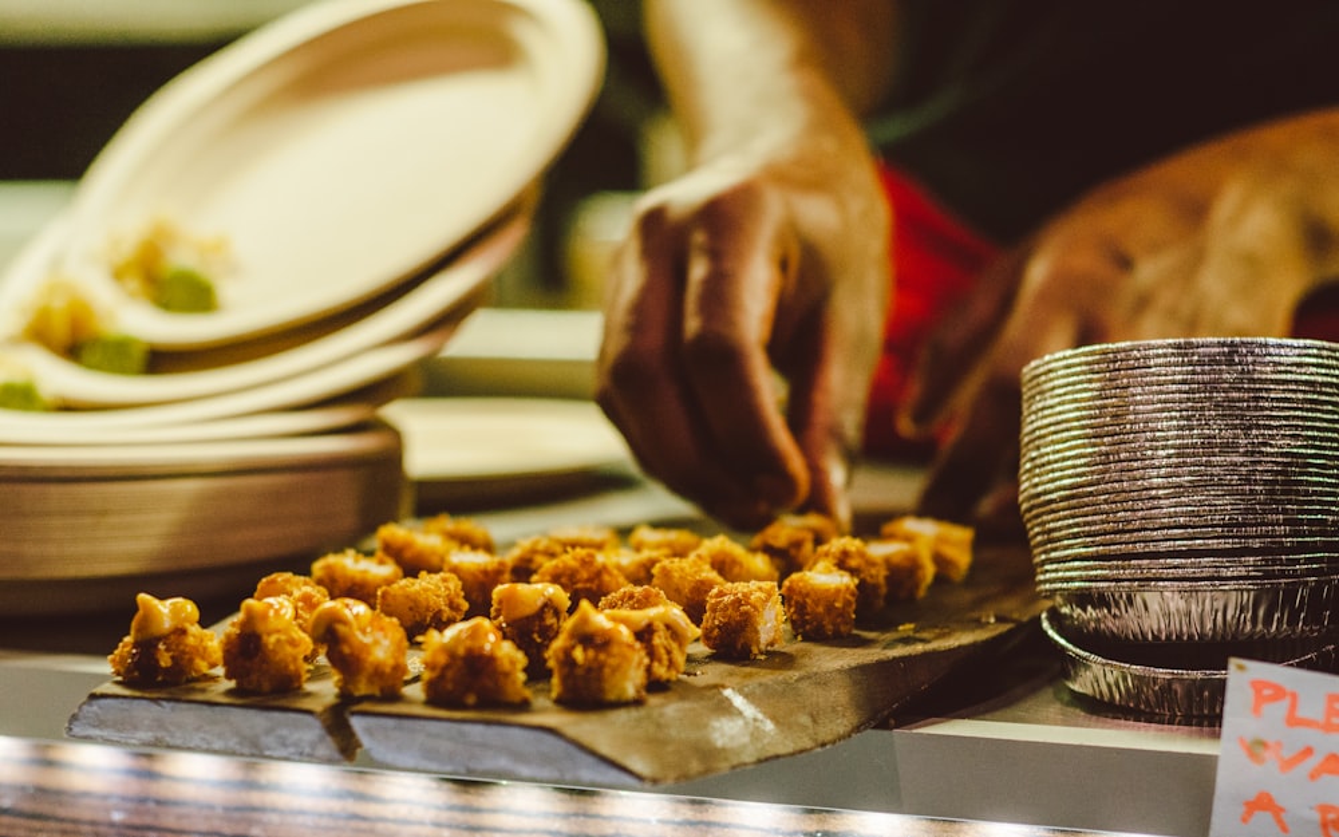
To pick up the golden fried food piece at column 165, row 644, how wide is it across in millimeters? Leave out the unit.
31

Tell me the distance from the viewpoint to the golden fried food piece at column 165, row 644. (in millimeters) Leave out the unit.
511

